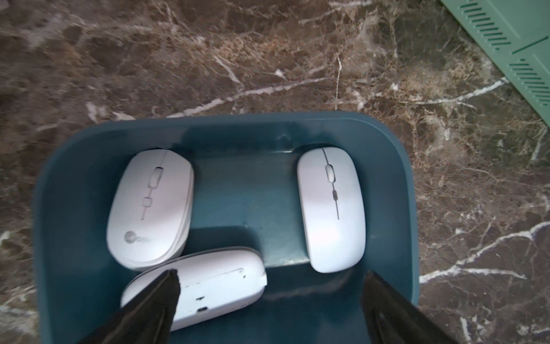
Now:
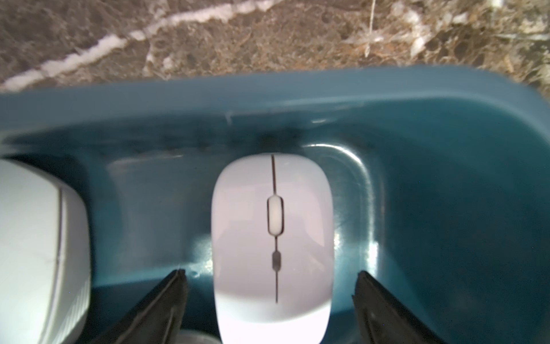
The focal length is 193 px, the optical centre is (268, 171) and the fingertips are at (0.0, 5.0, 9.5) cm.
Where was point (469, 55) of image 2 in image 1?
[386, 110]
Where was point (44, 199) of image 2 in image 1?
[185, 168]
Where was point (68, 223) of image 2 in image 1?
[193, 183]
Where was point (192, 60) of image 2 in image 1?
[253, 109]
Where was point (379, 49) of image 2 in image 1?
[341, 107]
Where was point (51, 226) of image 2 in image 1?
[187, 181]
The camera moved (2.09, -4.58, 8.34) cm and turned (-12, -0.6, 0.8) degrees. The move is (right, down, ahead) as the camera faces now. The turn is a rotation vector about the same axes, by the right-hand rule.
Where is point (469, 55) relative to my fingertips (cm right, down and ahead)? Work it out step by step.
Same point in image 1: (386, 110)
Lens distortion: small
Corrected for the turn = (386, 110) rotated by (12, 0.6, -0.8) degrees = (399, 59)
Disparity in x = 399 − 469 = -70 px
Pixels from centre = 399 − 268 = 131 px
Depth = (focal length × move right − pixels from centre × move ahead) ÷ disparity = (193 × 2.09 − 131 × 8.34) ÷ (-70) = (403.37 − 1092.54) ÷ (-70) = -689.17 ÷ (-70) = 9.8 cm
Right of the camera ≈ 10.3 cm
Down from the camera ≈ -5.6 cm
From the fingertips = (right, down, depth) − fingertips = (10.3, -5.6, 9.8) − (0.0, 5.0, 9.5) = (10.3, -10.6, 0.3) cm
Between the fingers? no
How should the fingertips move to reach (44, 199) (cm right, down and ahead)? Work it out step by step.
Same point in image 1: (185, 168)
Lens distortion: small
Corrected for the turn = (185, 168) rotated by (12, 0.6, -0.8) degrees = (185, 128)
Disparity in x = 185 − 44 = 141 px
Pixels from centre = 185 − 268 = -83 px
Depth = (focal length × move right − pixels from centre × move ahead) ÷ disparity = (193 × 2.09 − (-83) × 8.34) ÷ 141 = (403.37 − (-692.22)) ÷ 141 = 1095.59 ÷ 141 = 7.8 cm
Right of the camera = (x − centre x) × depth ÷ focal length = (44 − 268) × 7.8 ÷ 193 = -9.1 cm
Down from the camera = (y − centre y) × depth ÷ focal length = (199 − 171) × 7.8 ÷ 193 = 1.1 cm
From the fingertips = (right, down, depth) − fingertips = (-9.1, 1.1, 7.8) − (0.0, 5.0, 9.5) = (-9.1, -3.9, -1.7) cm
Between the fingers? no
